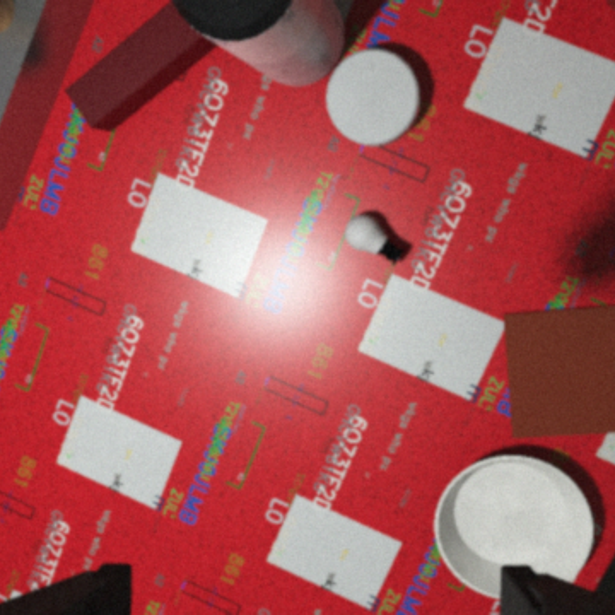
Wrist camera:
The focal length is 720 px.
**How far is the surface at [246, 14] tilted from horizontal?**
Around 2°.

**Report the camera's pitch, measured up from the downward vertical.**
Around 14°.

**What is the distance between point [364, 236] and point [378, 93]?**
Around 3.0 inches.

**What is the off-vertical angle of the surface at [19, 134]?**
Around 0°.

